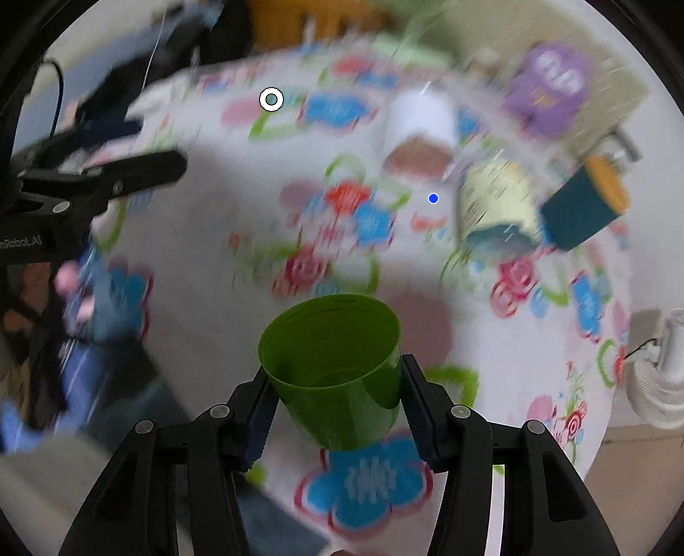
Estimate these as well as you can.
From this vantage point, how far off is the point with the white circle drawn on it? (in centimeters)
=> 26.3 centimeters
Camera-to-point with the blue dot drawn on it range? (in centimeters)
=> 22.0 centimeters
